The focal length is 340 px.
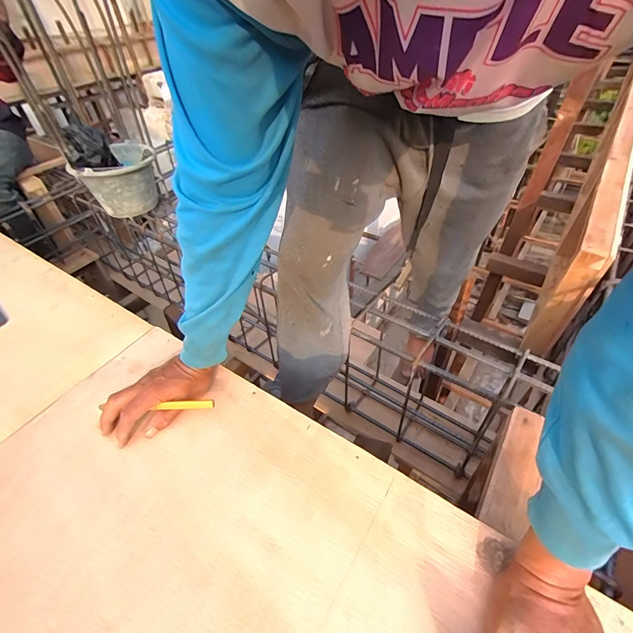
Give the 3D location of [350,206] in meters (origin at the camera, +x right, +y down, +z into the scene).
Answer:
(0.049, -0.159, 0.486)

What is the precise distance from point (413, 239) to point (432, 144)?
0.19 meters

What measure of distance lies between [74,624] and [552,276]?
151.5cm

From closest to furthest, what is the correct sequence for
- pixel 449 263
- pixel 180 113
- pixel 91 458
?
pixel 180 113, pixel 91 458, pixel 449 263

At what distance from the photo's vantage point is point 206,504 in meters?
0.39

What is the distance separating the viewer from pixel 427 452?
865 mm

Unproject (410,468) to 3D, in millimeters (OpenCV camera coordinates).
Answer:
(233, 378, 846)

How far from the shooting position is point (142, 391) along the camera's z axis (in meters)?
0.45

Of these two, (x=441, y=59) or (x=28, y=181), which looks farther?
(x=28, y=181)

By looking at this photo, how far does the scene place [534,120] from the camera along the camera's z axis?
53.2 cm

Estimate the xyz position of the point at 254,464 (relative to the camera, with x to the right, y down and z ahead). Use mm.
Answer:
(-77, 184, 421)

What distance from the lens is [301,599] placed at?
0.33 meters

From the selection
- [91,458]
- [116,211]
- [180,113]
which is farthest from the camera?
[116,211]

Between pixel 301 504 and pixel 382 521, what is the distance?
0.09 metres

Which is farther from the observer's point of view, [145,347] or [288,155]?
[145,347]

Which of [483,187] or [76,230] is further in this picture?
[76,230]

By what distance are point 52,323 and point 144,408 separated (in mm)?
341

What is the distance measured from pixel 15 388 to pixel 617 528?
73.5 cm

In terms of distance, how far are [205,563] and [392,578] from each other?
19.1 centimetres

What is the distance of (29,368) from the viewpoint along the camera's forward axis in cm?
54.8

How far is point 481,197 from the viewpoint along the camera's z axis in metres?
0.59

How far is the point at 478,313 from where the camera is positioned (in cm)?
174.5

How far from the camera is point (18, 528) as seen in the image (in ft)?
1.28
